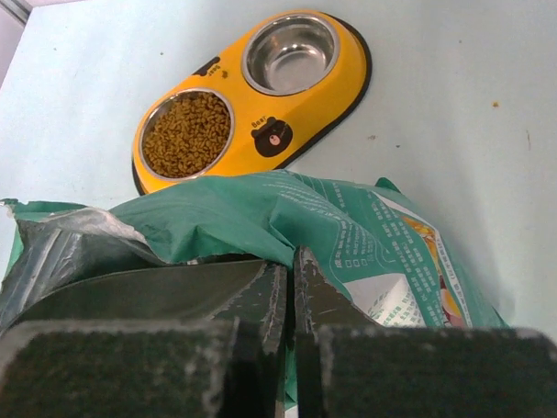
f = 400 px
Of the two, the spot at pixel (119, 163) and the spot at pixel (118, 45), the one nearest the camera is the spot at pixel (119, 163).
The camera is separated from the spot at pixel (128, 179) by 58.5 centimetres.
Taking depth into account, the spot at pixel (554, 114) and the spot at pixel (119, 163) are 58.2 centimetres apart.
